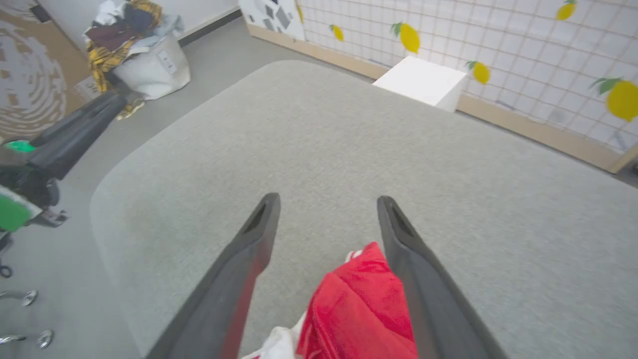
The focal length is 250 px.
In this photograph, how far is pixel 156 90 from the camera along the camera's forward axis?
4.001 ft

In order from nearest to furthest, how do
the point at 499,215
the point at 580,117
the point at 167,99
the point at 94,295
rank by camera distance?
the point at 499,215 < the point at 580,117 < the point at 94,295 < the point at 167,99

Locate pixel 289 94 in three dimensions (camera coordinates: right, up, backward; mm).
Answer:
(-52, 149, -443)

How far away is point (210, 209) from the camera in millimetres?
317

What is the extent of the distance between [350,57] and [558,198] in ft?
3.326

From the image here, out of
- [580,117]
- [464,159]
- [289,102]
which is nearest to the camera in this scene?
[464,159]

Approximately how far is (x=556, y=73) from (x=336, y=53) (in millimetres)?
803

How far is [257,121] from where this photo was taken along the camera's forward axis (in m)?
0.409

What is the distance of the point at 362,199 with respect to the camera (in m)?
0.282

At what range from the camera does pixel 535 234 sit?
0.229m

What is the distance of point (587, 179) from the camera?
0.856 ft

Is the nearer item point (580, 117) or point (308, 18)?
point (580, 117)

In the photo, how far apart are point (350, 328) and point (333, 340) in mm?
15

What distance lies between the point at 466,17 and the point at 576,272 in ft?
2.407

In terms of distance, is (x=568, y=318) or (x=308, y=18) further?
(x=308, y=18)

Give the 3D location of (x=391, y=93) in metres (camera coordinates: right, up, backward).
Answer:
(0.119, 0.138, -0.405)

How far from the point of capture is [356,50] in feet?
3.395

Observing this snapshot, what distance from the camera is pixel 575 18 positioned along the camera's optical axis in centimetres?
51.0

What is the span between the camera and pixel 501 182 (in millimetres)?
270

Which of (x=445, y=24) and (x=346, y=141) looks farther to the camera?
(x=445, y=24)

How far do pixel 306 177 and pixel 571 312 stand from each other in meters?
0.276

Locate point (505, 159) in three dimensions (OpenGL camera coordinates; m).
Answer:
(0.223, 0.021, -0.290)

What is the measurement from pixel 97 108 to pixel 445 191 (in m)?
0.339
